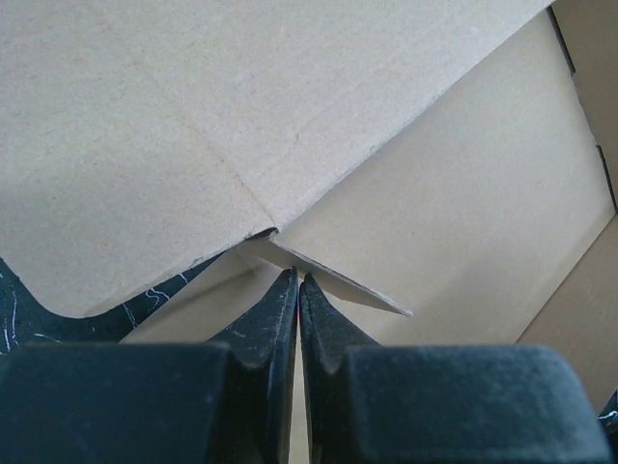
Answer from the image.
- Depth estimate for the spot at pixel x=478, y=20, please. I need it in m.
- 0.145 m
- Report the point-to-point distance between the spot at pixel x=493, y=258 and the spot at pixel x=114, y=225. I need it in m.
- 0.231 m
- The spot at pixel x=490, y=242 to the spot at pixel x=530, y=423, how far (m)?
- 0.239 m
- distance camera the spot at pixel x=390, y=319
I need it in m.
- 0.212 m
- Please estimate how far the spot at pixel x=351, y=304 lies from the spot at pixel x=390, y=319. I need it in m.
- 0.030 m
